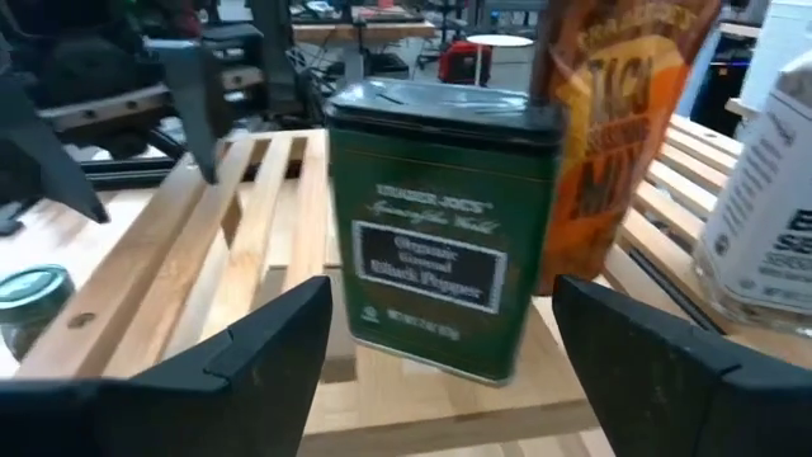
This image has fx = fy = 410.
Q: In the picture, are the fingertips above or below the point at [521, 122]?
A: In the picture, the fingertips are below the point at [521, 122].
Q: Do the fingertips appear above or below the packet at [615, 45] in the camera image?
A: In the camera image, the fingertips are below the packet at [615, 45].
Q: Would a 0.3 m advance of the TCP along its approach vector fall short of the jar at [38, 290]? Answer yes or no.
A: No
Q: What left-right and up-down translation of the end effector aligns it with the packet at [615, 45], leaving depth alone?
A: Move 0.051 m to the right and 0.064 m up.
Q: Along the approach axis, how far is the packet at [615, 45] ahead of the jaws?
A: 0.035 m ahead.
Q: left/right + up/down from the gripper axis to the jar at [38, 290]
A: To center the jar at [38, 290] on the tool axis, the gripper moves 0.241 m to the left and 0.071 m down.
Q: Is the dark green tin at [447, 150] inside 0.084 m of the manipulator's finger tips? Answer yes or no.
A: Yes
